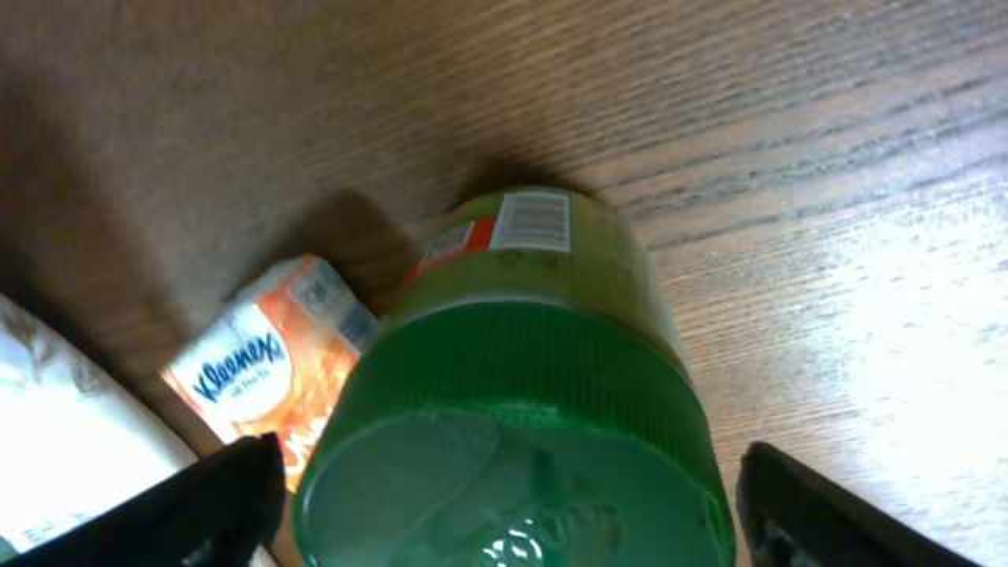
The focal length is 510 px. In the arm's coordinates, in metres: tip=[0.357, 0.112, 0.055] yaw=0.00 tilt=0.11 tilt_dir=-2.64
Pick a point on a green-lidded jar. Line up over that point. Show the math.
Green-lidded jar: at (515, 454)
Where the gripper would land: (521, 297)
Error right in the picture ~ 0.004 m
Error up in the picture ~ 0.026 m, ignoring height (the point only appears below the landing spot because of the viewpoint)
Picture right, in the arm's axes = (cos(yaw), sin(yaw)) = (cos(0.00), sin(0.00)) = (1.000, 0.000)
Picture up, in the arm's axes = (-sin(yaw), cos(yaw)) = (0.000, 1.000)
Move = error right * picture right + error up * picture up = 0.004 * (1.000, 0.000) + 0.026 * (0.000, 1.000) = (0.004, 0.026) m
New position = tip + move = (0.357, 0.112) + (0.004, 0.026) = (0.361, 0.138) m
Distance to move = sqrt(0.004**2 + 0.026**2) = 0.026 m
Lined up to begin with (within 0.02 m)? 0.026 >= 0.02, so no
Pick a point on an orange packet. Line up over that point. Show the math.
Orange packet: at (260, 372)
Where the gripper would land: (521, 297)
Error right in the picture ~ -0.071 m
Error up in the picture ~ -0.013 m
Picture right, in the arm's axes = (cos(yaw), sin(yaw)) = (cos(0.00), sin(0.00)) = (1.000, 0.000)
Picture up, in the arm's axes = (-sin(yaw), cos(yaw)) = (0.000, 1.000)
Move = error right * picture right + error up * picture up = -0.071 * (1.000, 0.000) + (-0.013) * (0.000, 1.000) = (-0.071, -0.013) m
New position = tip + move = (0.357, 0.112) + (-0.071, -0.013) = (0.286, 0.099) m
Distance to move = sqrt((-0.071)**2 + (-0.013)**2) = 0.072 m
Lined up to begin with (within 0.02 m)? 0.072 >= 0.02, so no
